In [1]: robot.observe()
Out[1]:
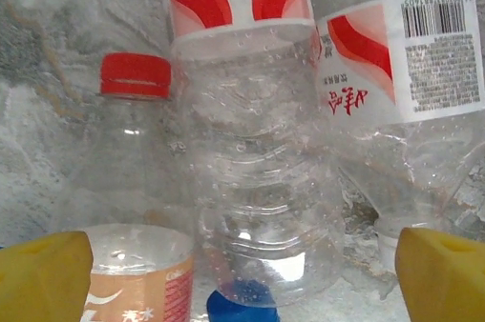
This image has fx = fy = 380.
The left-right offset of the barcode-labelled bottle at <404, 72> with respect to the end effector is 6.2 cm to the right.
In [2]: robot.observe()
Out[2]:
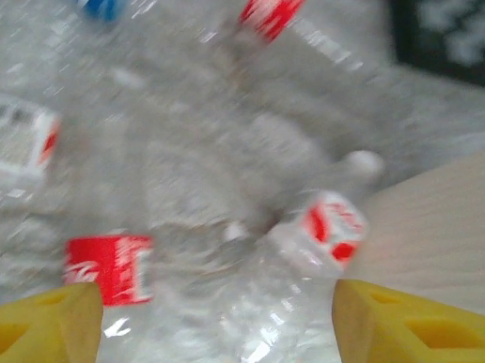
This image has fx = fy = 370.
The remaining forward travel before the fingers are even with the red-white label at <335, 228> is 18.0 cm.
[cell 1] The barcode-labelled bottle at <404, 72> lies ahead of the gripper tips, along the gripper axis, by 6.6 cm.
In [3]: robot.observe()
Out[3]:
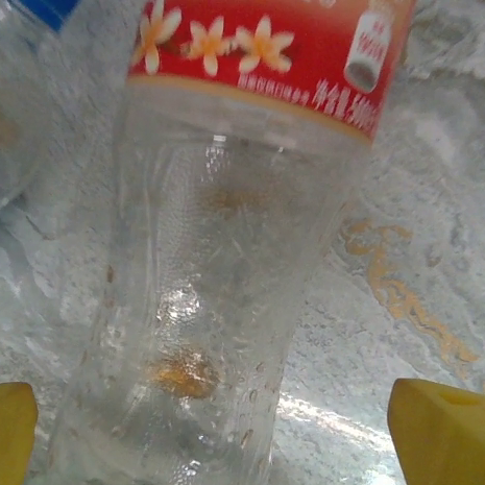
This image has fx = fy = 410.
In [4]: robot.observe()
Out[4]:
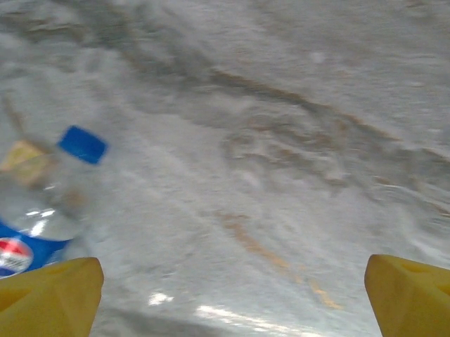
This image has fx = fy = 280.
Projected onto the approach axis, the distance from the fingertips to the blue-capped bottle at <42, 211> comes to 10.8 cm.
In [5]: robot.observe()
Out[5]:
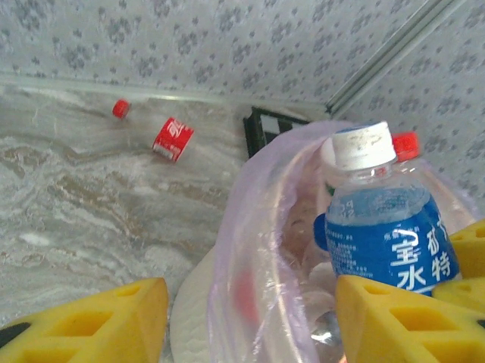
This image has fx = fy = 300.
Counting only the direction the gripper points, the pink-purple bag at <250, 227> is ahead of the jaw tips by 7.1 cm.
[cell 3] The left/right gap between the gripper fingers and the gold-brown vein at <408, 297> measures 6.7 cm to the right.
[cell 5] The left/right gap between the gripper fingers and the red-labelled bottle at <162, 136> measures 13.7 cm to the left.
